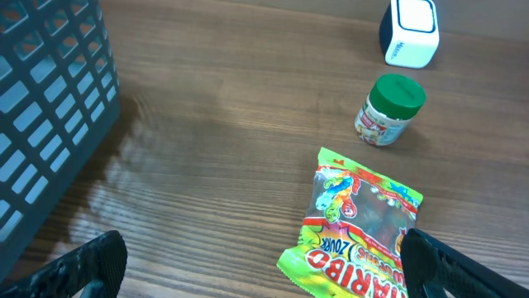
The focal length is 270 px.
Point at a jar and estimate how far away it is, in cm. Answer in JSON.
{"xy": [395, 99], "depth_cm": 33.7}
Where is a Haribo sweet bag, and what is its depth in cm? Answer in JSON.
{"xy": [342, 263], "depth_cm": 25.8}
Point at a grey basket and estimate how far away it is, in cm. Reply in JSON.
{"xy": [59, 82], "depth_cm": 25.2}
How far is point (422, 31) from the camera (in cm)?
48.8
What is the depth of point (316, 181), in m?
0.322
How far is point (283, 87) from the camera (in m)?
0.456
